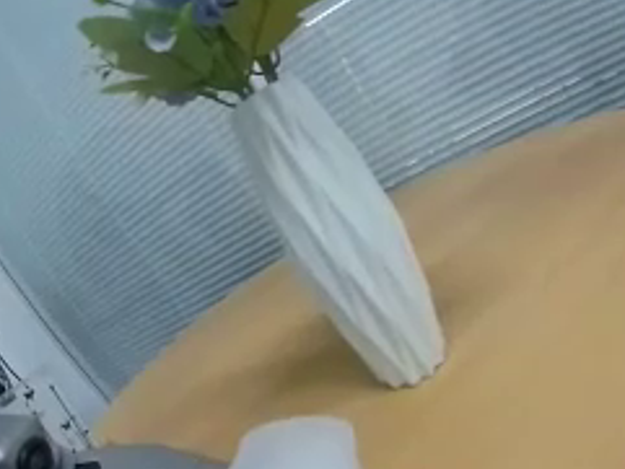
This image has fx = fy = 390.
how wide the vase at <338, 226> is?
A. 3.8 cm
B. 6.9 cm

B

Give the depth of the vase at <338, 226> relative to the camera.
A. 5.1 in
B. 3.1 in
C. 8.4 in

C

